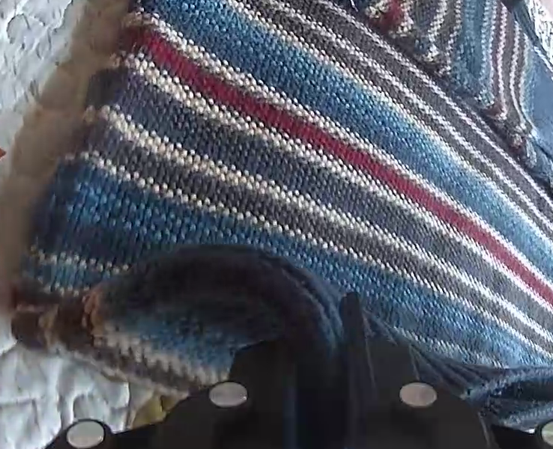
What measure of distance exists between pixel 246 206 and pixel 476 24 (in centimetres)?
27.4

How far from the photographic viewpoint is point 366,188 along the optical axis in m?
0.261

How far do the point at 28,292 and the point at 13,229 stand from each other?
0.087 feet

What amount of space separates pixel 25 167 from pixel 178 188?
0.068 meters

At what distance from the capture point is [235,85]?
0.718 ft

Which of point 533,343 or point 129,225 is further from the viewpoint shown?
point 533,343

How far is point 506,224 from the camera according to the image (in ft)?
1.148

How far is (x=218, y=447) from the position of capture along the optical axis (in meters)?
0.070

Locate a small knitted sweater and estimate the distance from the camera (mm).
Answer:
[304, 125], 239 mm

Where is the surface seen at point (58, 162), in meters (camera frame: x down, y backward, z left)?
(-0.025, -0.177, 0.092)

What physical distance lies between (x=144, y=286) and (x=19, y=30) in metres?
0.131

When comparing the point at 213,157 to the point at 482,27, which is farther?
the point at 482,27

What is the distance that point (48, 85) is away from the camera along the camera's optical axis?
17.6cm

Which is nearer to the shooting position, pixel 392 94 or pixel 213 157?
pixel 213 157

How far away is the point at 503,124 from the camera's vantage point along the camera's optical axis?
35.7 cm

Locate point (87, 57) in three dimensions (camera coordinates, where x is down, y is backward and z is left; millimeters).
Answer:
(-74, -187, 87)

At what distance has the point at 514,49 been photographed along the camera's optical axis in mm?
373

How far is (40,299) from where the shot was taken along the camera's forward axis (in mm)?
155
